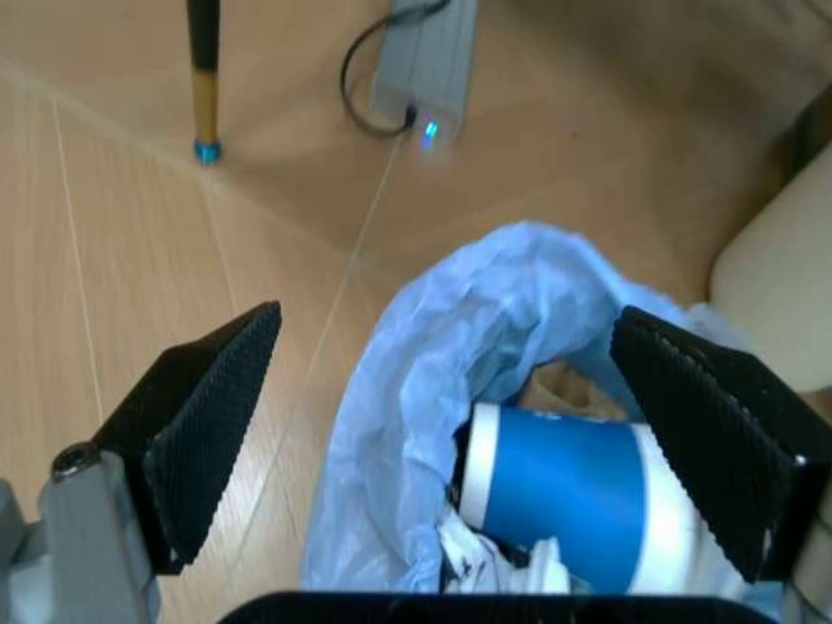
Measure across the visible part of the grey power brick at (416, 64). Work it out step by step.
True span ≈ 13.7 cm
Opposite edges: (380, 59), (469, 72)
Span in the image = √((469 − 380)² + (72 − 59)²) = 90 px
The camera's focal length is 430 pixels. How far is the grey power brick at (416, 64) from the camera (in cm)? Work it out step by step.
Depth = focal length × true span ÷ span in the image = 430 × 13.7 ÷ 90 = 65.5 cm
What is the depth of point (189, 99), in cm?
56.4
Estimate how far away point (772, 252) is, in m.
0.543
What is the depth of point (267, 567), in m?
0.407
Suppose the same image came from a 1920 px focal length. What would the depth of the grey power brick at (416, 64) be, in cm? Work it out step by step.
Depth = focal length × true span ÷ span in the image = 1920 × 13.7 ÷ 90 = 292.3 cm
